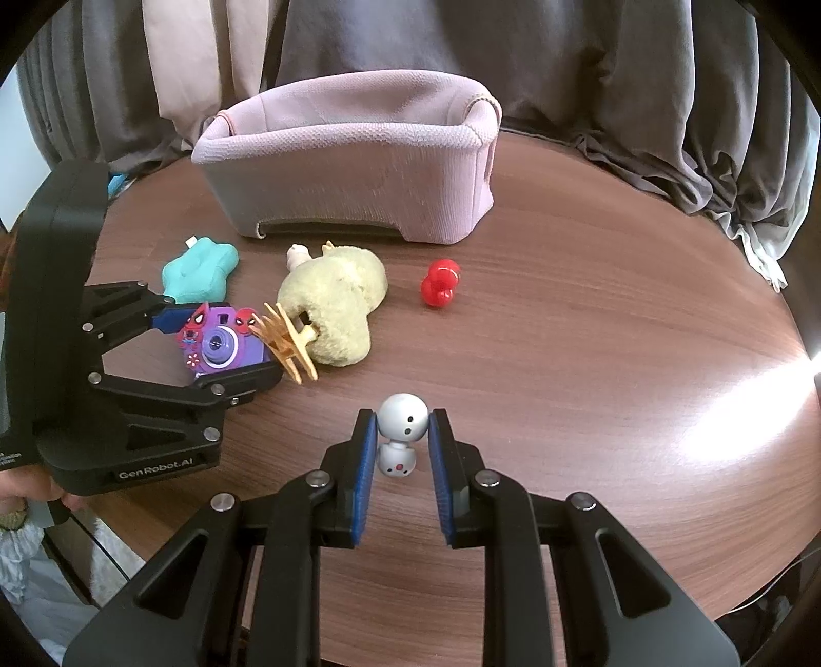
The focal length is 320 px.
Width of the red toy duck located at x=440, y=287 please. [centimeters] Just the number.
2.0
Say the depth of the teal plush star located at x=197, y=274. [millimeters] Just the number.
205
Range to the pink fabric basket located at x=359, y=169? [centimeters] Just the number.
17.8
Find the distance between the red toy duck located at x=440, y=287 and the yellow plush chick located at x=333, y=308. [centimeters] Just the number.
6.8
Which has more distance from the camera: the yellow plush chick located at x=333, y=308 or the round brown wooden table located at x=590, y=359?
round brown wooden table
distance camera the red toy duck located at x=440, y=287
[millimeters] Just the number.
188
